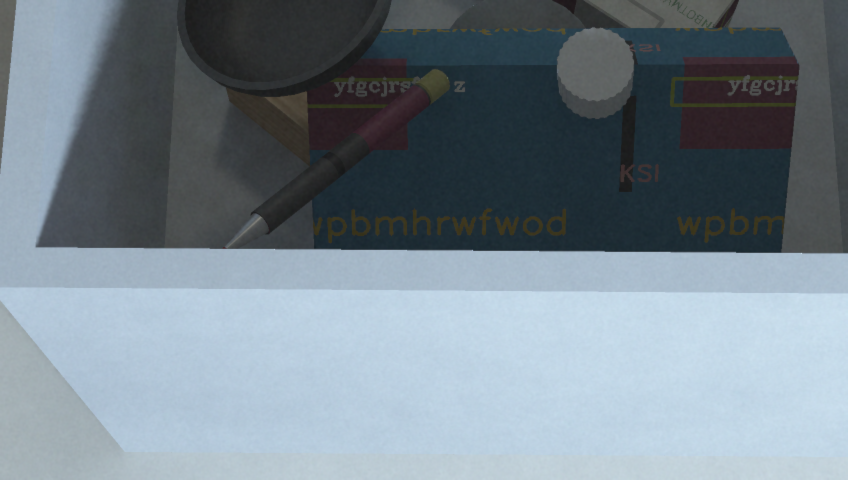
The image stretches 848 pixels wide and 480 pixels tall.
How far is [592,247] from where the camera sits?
0.620m

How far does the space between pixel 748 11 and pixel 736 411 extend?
0.209 metres

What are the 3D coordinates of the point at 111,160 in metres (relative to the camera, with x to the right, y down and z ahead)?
(-0.105, -0.027, 0.557)

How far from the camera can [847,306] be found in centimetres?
45.6

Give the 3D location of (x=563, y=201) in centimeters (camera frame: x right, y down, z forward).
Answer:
(5.2, -1.4, 61.1)

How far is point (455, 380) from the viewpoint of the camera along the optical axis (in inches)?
21.19

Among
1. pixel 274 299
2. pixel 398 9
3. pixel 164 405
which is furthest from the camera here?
pixel 398 9

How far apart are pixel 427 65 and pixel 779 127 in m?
0.129

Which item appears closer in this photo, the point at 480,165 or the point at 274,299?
the point at 274,299

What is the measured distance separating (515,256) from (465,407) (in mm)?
139

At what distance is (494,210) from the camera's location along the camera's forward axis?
61.4cm

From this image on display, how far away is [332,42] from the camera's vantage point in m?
0.585

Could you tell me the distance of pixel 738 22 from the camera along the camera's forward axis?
0.710 meters

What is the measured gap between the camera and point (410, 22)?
709mm

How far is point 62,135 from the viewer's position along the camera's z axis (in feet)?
1.575

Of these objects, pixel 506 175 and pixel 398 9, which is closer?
pixel 506 175

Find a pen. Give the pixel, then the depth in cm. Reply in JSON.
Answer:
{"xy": [340, 159], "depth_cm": 55.7}

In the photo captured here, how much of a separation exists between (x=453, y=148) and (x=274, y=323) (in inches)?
5.88
